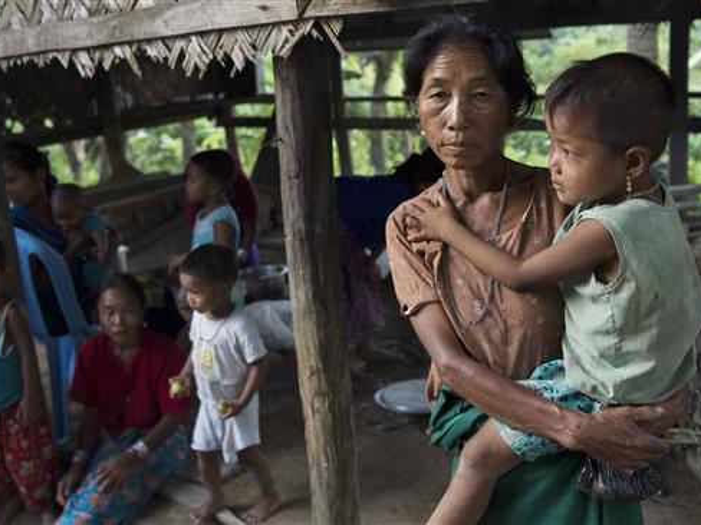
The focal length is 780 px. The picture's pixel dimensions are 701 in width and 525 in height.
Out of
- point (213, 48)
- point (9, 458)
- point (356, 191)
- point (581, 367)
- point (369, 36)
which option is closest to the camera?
point (581, 367)

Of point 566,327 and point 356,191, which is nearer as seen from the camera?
point 566,327

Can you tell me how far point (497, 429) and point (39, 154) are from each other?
3.60 metres

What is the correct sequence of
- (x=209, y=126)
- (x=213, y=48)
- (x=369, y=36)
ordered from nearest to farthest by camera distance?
1. (x=213, y=48)
2. (x=369, y=36)
3. (x=209, y=126)

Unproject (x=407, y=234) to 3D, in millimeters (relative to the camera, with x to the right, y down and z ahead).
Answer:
(130, -64, 1802)

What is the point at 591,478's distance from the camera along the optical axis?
172 centimetres

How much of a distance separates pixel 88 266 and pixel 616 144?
366cm

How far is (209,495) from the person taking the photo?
3.94 m

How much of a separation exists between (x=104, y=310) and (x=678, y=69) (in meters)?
6.04

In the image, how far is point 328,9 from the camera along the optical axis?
239 cm

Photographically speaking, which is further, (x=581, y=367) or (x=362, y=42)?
(x=362, y=42)

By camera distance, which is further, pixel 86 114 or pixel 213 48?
pixel 86 114

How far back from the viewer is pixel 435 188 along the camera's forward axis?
1860mm

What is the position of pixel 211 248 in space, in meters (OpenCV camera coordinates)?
(-0.64, -0.06, 3.59)

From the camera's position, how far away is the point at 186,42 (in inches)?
114

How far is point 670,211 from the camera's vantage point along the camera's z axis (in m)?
1.64

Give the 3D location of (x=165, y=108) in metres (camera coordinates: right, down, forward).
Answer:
(-1.98, -1.66, 8.28)

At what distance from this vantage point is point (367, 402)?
17.1 feet

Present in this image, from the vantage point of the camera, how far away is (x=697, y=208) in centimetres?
864

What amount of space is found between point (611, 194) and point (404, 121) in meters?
6.77

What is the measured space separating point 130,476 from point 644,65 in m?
3.21

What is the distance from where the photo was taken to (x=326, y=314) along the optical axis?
301cm

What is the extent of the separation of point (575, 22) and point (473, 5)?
4.41 m
